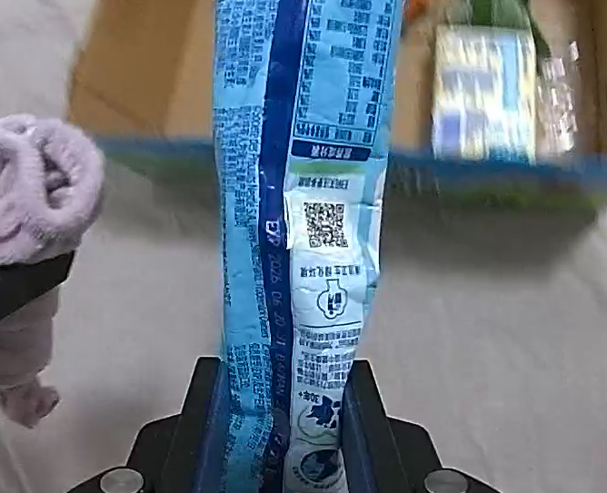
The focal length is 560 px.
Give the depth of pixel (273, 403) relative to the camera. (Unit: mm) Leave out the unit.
110
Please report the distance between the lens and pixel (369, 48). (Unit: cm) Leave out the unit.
10.4
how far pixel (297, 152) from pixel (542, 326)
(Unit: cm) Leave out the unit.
21.0
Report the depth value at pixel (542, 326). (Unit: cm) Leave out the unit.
26.5
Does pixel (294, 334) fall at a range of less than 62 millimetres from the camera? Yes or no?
no
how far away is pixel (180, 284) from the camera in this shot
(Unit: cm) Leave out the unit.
32.4
